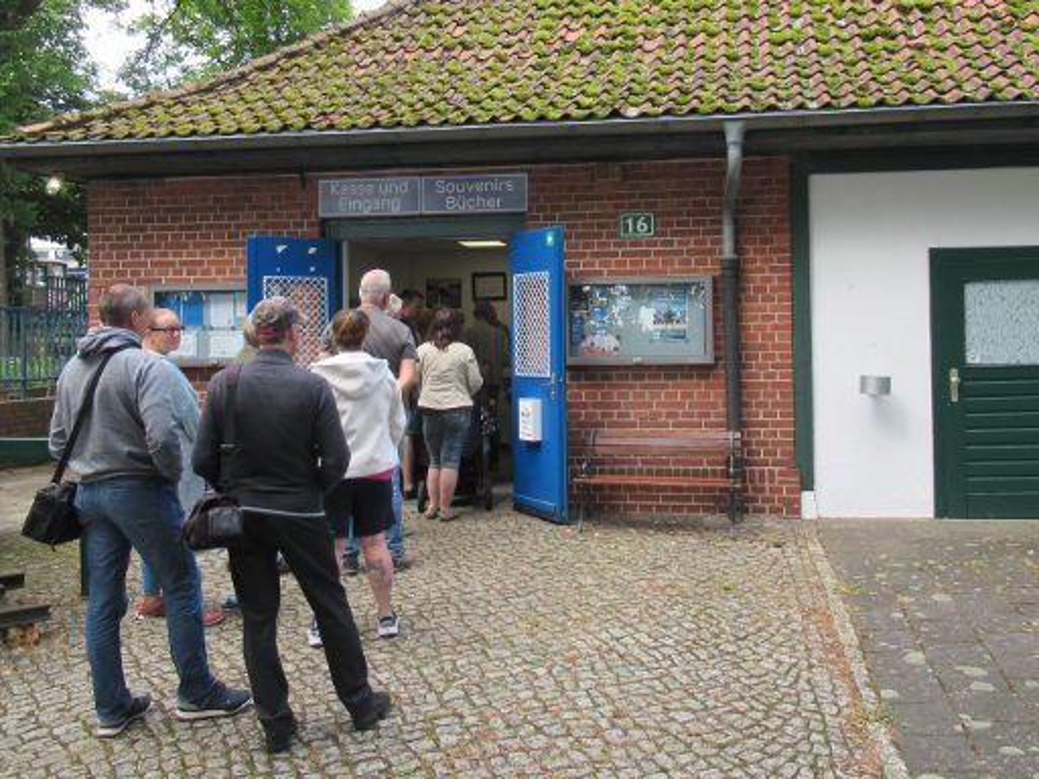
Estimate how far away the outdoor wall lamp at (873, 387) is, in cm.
840.6
